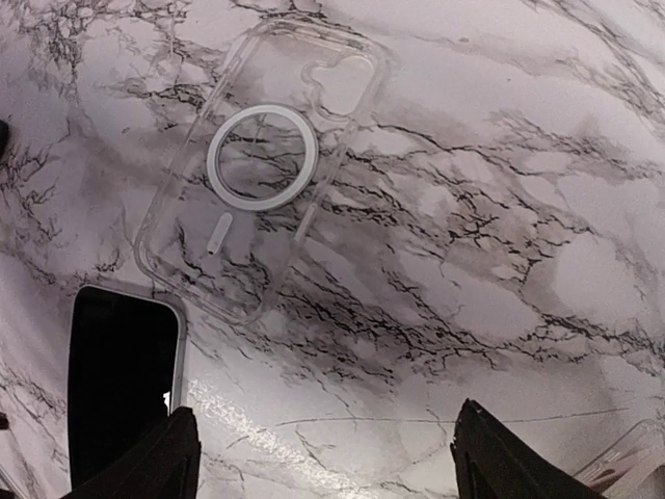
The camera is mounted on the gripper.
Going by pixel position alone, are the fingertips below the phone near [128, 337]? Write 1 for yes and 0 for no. 1
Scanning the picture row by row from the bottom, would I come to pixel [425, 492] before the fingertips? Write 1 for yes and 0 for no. 1
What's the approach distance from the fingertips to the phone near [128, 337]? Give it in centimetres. Roughly 6.0 centimetres
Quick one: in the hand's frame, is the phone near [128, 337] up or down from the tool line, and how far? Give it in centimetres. Down: 2.1 centimetres
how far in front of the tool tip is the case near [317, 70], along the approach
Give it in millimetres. Roughly 133 millimetres
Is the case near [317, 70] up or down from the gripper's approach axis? Up
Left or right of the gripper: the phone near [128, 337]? Left
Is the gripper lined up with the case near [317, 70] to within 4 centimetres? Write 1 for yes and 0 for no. 0
